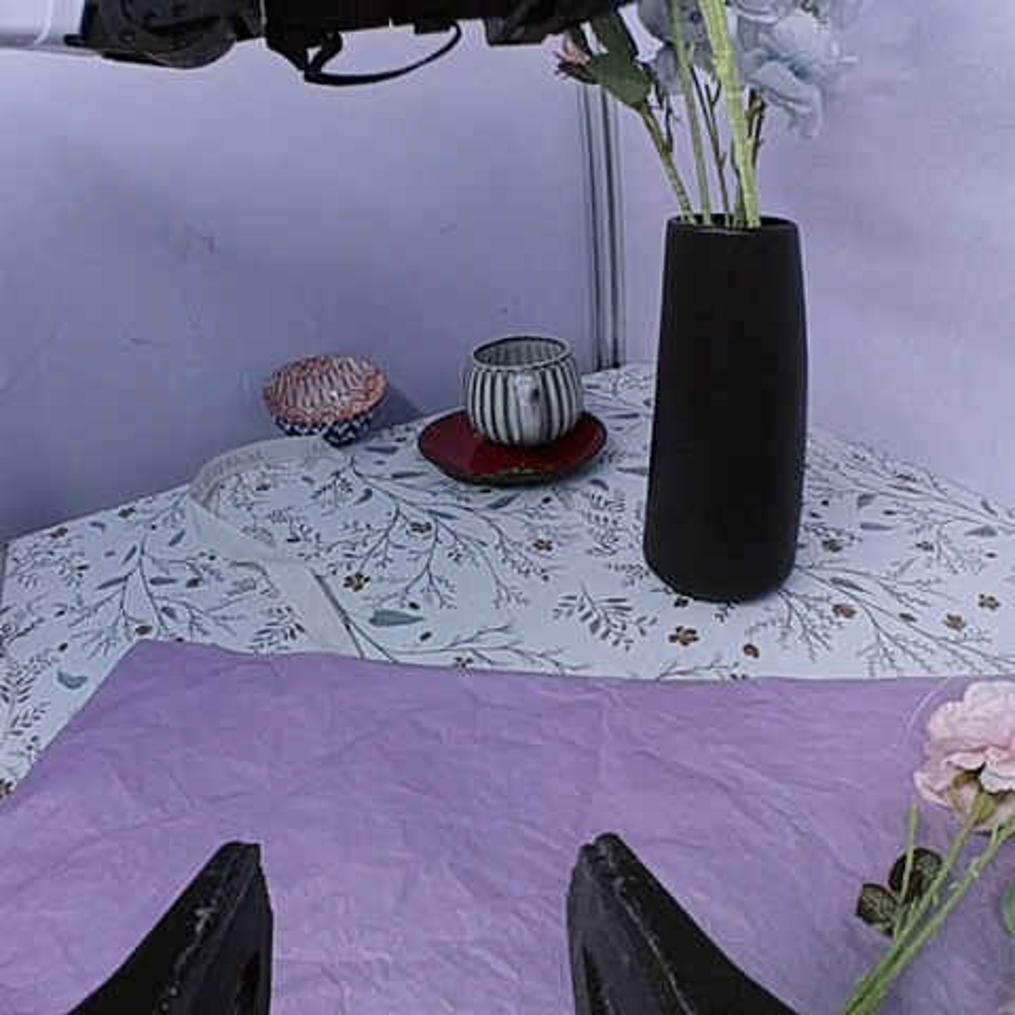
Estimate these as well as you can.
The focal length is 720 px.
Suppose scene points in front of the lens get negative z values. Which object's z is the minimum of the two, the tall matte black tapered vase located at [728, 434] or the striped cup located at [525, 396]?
the striped cup
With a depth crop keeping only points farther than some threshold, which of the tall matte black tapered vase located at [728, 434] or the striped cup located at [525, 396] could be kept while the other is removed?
the striped cup
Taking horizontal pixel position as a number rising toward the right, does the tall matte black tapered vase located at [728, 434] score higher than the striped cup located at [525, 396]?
yes
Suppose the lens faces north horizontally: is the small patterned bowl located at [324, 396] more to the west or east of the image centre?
west
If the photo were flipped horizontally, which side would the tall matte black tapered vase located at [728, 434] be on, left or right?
left
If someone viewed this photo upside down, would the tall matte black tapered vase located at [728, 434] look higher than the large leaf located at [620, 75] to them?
yes
